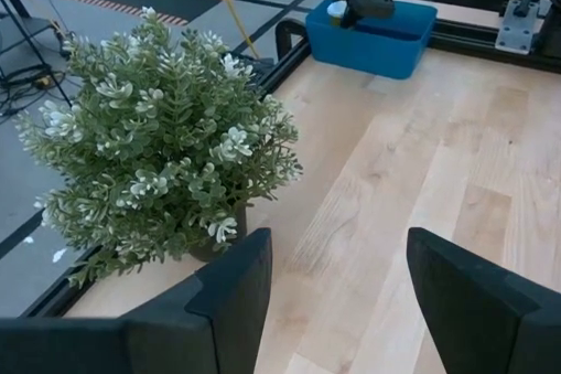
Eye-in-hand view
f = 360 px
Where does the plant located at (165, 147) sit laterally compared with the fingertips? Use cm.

Just about 10.1cm left.

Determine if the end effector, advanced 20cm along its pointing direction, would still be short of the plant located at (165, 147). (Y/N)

N

